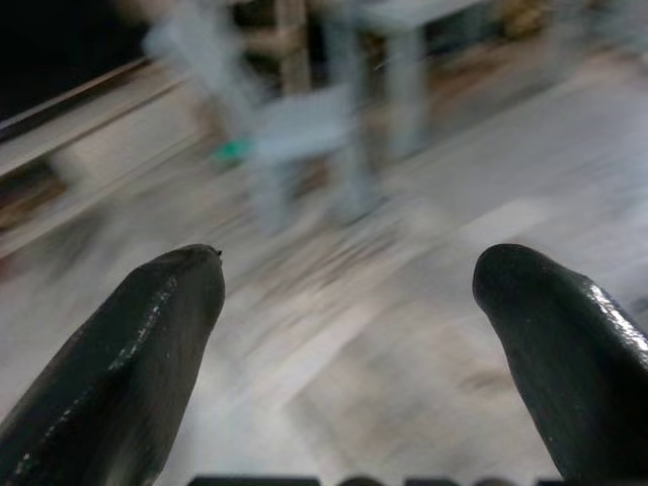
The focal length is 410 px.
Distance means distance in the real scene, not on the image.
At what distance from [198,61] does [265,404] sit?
30.91 inches

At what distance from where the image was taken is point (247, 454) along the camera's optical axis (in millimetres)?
841

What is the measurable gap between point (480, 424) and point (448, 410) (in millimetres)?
64

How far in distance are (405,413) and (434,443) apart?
0.255ft

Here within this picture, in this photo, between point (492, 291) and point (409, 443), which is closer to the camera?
point (492, 291)

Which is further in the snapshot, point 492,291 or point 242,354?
point 242,354

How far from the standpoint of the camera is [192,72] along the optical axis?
93.1 cm

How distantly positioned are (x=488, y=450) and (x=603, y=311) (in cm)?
84.5

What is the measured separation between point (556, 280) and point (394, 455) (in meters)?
0.830

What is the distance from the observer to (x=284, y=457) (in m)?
0.827

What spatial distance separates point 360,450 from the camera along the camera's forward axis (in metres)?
0.813

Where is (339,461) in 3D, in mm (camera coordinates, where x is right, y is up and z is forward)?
(21, -427, 807)

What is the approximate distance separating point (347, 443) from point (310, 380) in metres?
0.158

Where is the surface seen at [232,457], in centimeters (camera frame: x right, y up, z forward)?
(-19.7, -43.7, 84.1)

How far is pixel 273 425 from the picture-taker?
869mm

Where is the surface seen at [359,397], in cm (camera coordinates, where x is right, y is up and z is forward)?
(6.7, -32.8, 87.9)

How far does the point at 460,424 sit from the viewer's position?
0.813 meters

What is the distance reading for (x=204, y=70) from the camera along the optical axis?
95.4cm

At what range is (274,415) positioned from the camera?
2.897 feet

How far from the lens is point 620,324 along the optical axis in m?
0.068
